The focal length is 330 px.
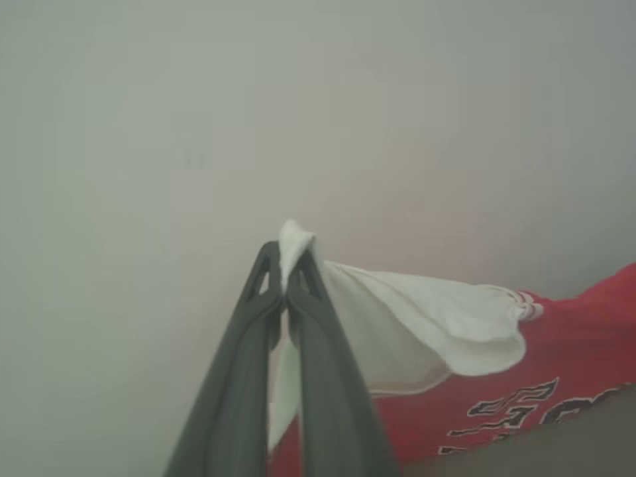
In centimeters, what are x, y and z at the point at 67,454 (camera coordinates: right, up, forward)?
(-29.8, -25.8, 36.0)

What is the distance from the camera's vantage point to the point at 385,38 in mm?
293

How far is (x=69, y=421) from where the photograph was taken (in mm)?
345

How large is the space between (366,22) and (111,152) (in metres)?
0.253

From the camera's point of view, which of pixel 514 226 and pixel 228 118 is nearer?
pixel 228 118

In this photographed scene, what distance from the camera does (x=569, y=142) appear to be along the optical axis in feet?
1.270

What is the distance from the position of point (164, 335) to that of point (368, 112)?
31.0cm

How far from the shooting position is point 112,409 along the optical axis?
1.157 ft

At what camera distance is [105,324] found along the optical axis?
316mm

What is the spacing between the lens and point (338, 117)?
306 mm

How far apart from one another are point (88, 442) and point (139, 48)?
16.95 inches

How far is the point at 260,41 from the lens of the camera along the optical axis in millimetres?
267

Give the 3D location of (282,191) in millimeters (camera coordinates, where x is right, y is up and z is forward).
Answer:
(-35, 47, 316)

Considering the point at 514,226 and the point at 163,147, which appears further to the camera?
the point at 514,226

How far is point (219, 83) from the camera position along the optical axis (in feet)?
0.884

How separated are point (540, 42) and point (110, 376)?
57.8 cm

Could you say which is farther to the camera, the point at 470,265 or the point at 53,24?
the point at 470,265
